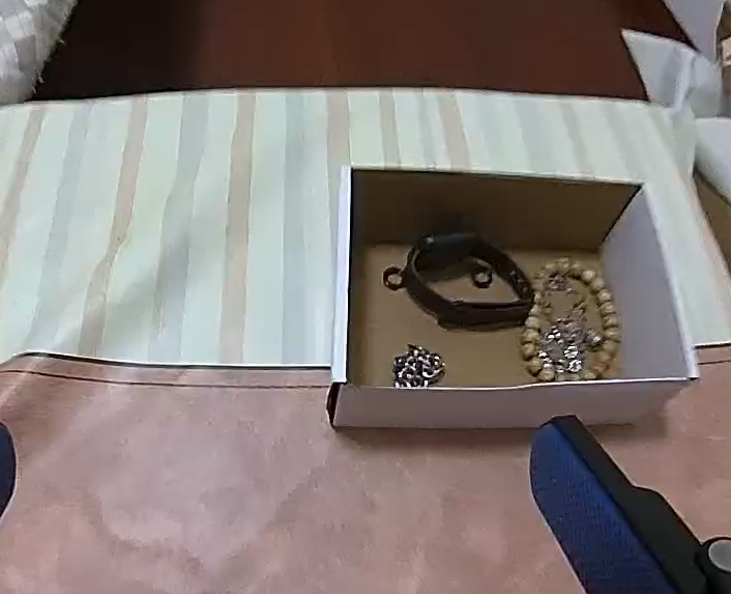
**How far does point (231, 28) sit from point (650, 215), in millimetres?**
1017 millimetres

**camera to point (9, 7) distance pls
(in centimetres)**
47.2 centimetres

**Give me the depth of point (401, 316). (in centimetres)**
36.9 centimetres

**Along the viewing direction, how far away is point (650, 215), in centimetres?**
33.2 centimetres

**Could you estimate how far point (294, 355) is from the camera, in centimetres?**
35.3 centimetres

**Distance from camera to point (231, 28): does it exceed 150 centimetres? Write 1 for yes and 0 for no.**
0

